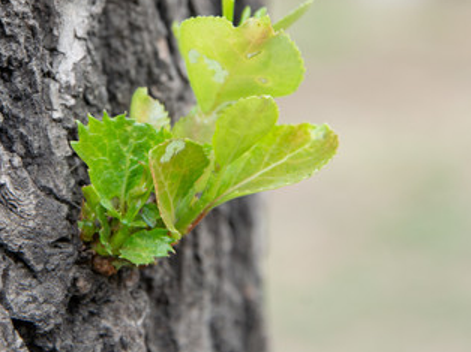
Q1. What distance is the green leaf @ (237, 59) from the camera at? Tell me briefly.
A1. Depth: 28.2 centimeters.

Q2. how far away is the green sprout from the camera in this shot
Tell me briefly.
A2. It's about 29.1 centimeters away.

